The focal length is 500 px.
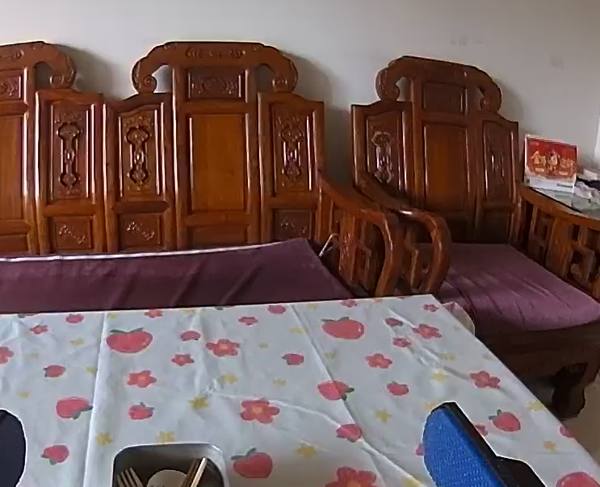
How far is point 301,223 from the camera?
160.2 centimetres

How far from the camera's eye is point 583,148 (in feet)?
6.418

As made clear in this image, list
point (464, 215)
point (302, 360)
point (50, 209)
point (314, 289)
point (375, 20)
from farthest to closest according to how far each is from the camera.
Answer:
point (464, 215)
point (375, 20)
point (50, 209)
point (314, 289)
point (302, 360)

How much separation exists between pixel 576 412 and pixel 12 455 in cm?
176.0

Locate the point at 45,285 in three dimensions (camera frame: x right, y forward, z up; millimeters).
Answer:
(-663, 1178, -105)

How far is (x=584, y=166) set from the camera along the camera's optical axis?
194.4cm

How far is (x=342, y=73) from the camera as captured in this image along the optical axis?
1622 mm

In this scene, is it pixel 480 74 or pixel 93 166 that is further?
pixel 480 74

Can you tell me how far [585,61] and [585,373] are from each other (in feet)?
4.380

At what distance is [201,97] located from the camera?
1.479 m

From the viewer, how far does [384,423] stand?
65.2 cm

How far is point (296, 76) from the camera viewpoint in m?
1.536

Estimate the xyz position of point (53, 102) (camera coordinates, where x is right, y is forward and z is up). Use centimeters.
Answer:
(-74.5, 135.6, 44.9)

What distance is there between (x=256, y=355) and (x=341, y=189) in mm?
783

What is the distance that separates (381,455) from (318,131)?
1178 millimetres

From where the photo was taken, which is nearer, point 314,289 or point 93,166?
point 314,289

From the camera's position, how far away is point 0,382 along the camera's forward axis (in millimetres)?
629

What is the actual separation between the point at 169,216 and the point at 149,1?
27.65 inches

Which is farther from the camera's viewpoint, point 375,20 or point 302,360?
point 375,20

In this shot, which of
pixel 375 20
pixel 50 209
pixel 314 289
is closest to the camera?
pixel 314 289

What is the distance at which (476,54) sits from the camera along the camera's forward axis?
1.712 metres

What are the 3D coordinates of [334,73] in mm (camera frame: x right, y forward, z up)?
(129, 1615, 573)

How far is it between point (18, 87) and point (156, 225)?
0.632 meters
